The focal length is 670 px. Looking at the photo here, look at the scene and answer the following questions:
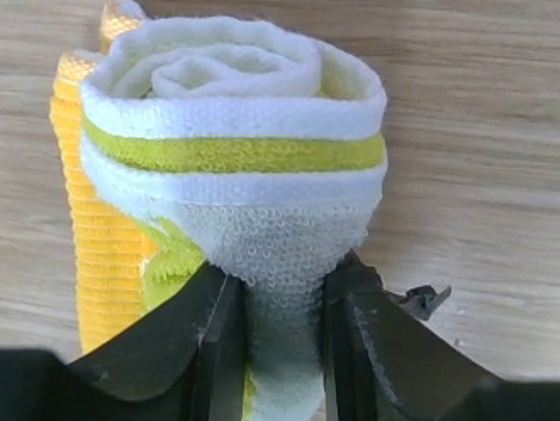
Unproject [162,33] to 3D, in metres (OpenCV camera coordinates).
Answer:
(-0.023, -0.035, 0.130)

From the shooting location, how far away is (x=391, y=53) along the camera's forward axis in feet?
0.462

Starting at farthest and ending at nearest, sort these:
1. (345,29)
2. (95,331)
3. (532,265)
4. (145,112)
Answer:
(95,331) > (532,265) > (345,29) > (145,112)

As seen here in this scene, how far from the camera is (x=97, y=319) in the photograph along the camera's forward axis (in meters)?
0.185

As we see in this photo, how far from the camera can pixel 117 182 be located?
0.394ft

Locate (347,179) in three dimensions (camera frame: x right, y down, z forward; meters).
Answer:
(0.012, -0.006, 0.116)

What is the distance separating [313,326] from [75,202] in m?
0.075

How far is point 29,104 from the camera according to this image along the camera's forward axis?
0.575 ft

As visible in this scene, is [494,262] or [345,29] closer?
[345,29]

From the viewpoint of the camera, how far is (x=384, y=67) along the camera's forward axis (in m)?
0.143

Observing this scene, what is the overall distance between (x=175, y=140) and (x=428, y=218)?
0.076 metres

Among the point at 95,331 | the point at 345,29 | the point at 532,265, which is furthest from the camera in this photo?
the point at 95,331

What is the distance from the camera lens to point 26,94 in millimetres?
174

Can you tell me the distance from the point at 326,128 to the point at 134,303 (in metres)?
0.090

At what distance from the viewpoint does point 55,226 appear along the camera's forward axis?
20.2cm

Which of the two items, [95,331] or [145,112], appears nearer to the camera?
[145,112]

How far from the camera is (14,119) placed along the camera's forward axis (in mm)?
180

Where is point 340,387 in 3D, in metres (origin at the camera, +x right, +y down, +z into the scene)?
(0.010, 0.030, 0.112)

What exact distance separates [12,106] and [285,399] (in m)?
0.105

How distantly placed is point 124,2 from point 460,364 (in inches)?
4.21

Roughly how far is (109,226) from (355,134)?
0.081m

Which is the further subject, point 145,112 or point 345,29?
point 345,29

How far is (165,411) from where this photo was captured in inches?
2.58
